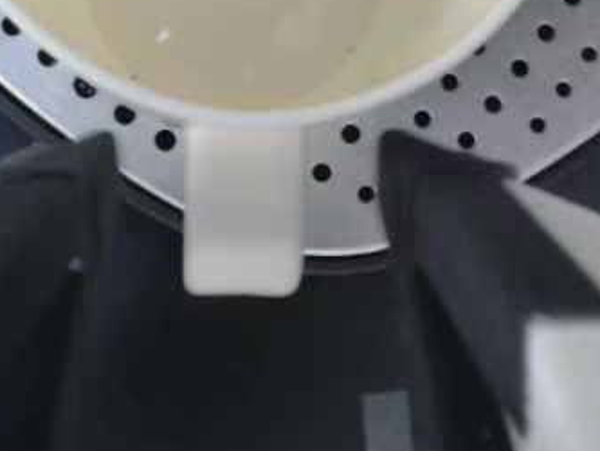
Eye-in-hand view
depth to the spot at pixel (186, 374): 0.246m
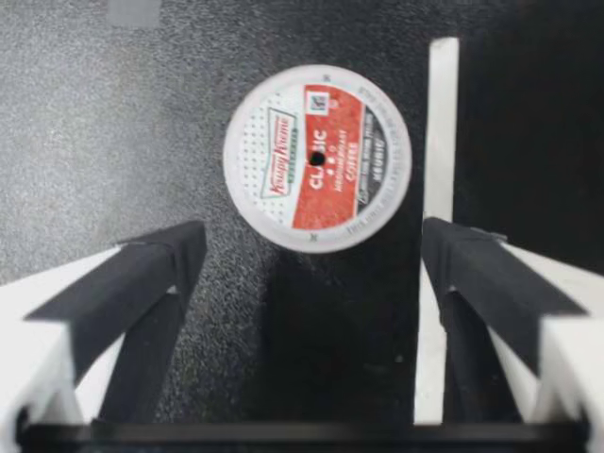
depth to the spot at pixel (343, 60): 0.201m
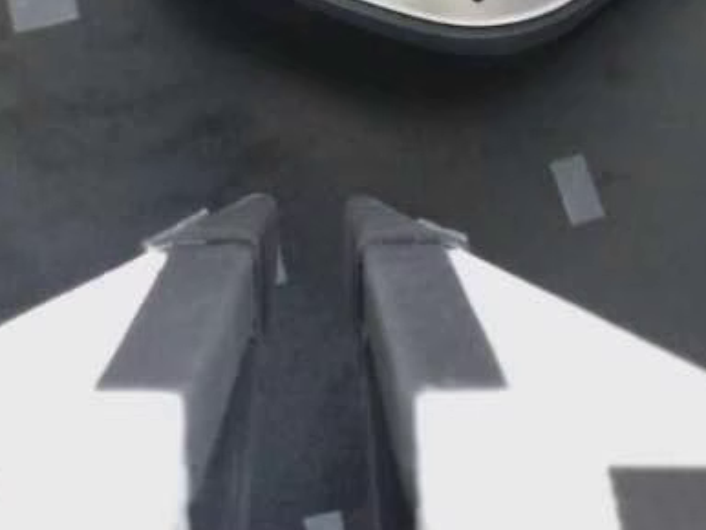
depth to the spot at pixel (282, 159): 0.323m
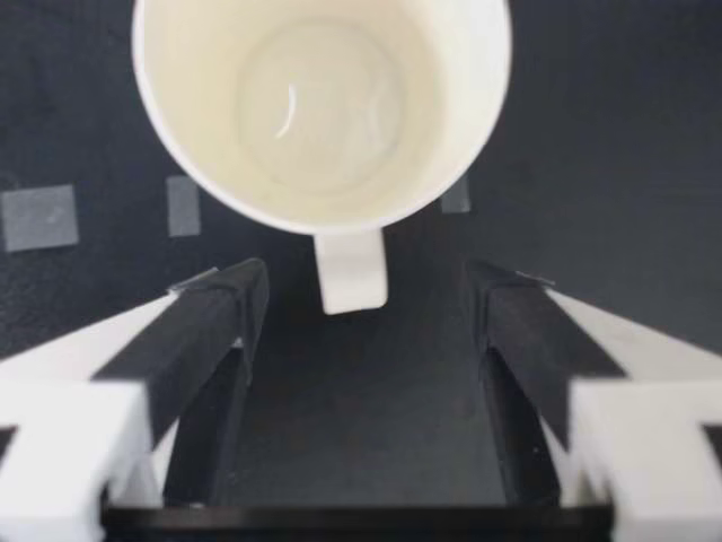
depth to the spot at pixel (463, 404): 0.250m
